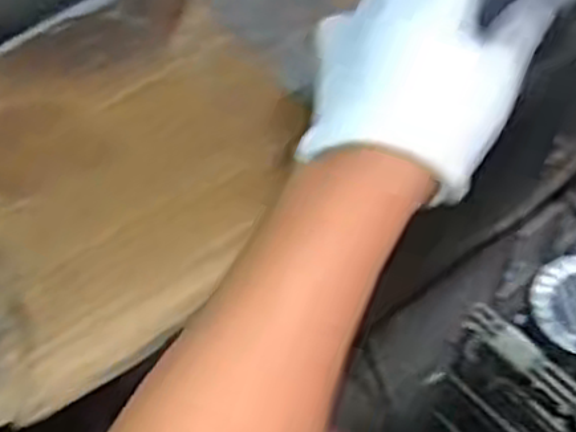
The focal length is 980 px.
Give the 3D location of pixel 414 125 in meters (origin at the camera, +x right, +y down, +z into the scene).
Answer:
(0.053, -0.039, 0.415)

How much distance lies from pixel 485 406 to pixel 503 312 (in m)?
0.12

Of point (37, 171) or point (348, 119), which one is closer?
point (348, 119)

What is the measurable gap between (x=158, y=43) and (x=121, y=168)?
3.42 inches

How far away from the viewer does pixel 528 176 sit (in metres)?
0.66

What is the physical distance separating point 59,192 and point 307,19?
177 mm

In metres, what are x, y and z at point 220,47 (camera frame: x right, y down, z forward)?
(-0.039, -0.098, 0.562)

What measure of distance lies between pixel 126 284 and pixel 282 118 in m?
0.12

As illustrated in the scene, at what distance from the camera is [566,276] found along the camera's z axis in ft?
2.60

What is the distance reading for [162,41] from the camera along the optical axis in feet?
1.84

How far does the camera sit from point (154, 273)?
484mm

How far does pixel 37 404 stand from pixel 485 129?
0.782 feet

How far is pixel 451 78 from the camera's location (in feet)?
1.39

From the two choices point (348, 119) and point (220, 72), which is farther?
point (220, 72)

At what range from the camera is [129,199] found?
510 mm

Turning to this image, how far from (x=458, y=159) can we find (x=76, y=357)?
0.20 meters

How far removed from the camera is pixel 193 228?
19.57 inches

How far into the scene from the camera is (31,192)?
511mm

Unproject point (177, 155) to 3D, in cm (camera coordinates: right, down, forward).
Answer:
(-6.0, -3.3, 52.3)

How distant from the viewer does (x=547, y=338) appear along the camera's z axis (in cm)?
79.3
